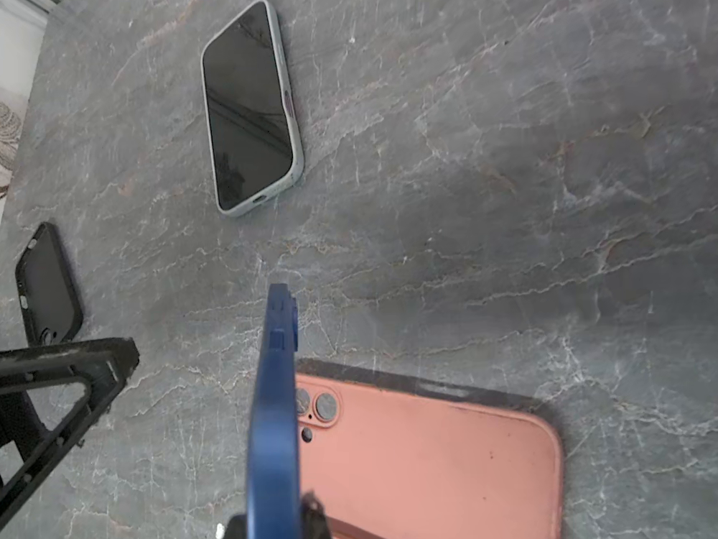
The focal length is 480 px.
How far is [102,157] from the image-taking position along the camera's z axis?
458mm

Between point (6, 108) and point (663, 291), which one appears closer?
point (663, 291)

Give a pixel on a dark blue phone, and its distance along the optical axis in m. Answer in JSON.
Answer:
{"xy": [273, 419], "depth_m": 0.080}

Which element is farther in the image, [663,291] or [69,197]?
[69,197]

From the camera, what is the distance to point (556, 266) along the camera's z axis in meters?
0.235

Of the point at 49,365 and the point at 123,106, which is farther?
the point at 123,106

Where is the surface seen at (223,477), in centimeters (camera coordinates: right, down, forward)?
(-8.7, 12.4, 30.2)

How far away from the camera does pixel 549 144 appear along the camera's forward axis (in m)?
0.248

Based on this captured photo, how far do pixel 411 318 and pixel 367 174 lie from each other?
0.086 meters

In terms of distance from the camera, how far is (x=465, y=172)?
26.5cm

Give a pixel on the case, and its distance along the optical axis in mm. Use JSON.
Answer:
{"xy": [424, 472], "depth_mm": 242}

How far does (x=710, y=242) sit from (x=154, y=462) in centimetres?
33.6

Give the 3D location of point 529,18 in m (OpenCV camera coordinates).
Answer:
(0.083, -0.119, 0.265)

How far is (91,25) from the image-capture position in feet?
1.740

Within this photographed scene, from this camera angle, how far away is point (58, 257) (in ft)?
1.486

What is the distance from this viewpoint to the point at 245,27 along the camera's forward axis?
363 millimetres

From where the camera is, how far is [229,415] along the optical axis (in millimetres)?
309

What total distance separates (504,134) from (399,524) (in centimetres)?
18.6

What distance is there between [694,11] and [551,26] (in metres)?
0.055
